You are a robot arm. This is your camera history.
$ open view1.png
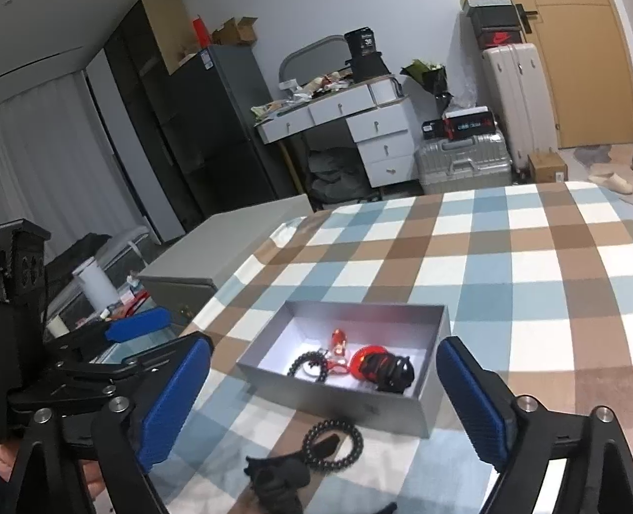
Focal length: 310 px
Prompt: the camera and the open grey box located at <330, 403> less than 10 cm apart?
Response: no

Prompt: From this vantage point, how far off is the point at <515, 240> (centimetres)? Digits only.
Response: 36.2

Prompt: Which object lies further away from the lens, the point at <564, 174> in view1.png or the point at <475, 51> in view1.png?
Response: point at <475, 51> in view1.png

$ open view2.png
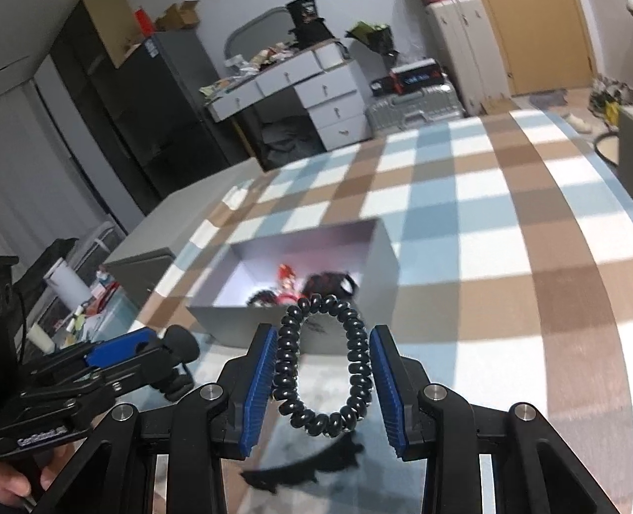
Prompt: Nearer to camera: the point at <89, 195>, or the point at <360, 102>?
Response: point at <360, 102>

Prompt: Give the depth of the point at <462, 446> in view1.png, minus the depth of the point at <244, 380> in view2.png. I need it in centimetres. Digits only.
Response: 9.9

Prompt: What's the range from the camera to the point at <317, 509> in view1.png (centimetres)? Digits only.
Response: 18.0

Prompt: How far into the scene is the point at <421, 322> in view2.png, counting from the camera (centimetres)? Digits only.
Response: 22.9

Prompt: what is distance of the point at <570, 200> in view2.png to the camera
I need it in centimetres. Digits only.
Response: 23.6

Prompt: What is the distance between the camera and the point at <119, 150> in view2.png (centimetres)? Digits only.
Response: 222.7

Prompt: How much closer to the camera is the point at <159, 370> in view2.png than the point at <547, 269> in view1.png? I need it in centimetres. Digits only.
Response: 13.5

